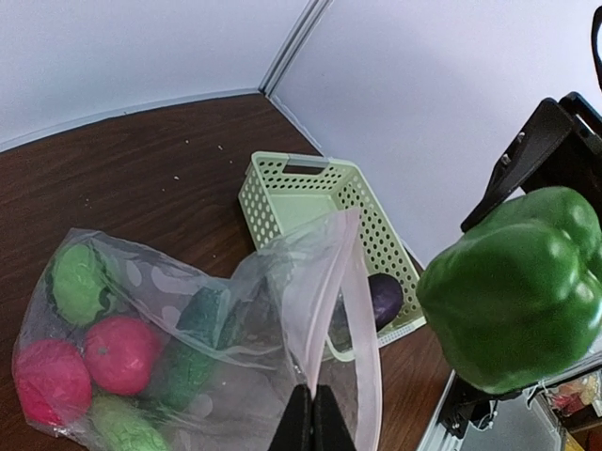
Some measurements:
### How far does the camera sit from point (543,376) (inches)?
3.0 inches

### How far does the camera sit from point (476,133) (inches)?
20.2 inches

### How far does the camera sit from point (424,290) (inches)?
4.5 inches

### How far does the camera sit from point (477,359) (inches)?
3.7 inches

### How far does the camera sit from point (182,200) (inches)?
16.4 inches

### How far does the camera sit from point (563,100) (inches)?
4.6 inches

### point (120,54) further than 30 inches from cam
no

